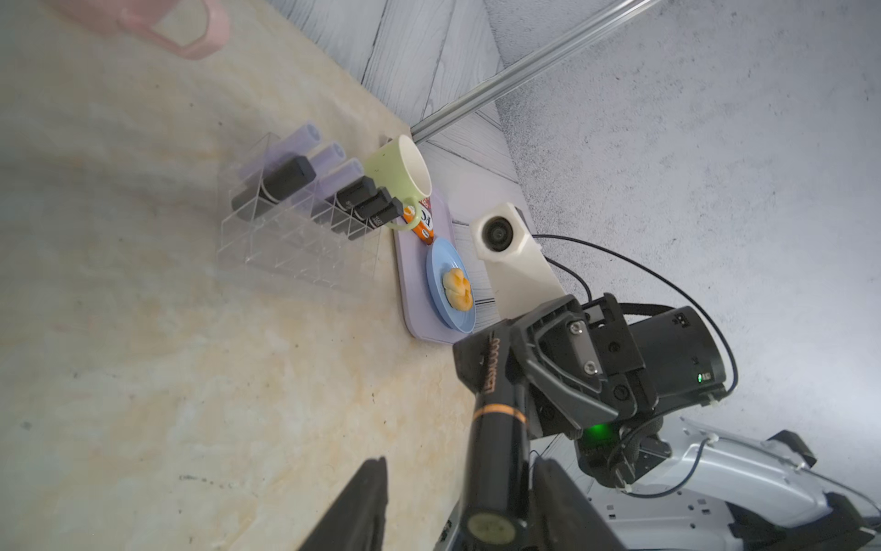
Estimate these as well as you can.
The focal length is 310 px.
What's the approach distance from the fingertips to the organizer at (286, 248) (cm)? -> around 23.5 centimetres
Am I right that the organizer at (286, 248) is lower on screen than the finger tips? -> no
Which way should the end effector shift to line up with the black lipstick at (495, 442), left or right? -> right
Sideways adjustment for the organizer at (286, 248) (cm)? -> left by 16.7 centimetres
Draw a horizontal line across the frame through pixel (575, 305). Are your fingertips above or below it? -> below
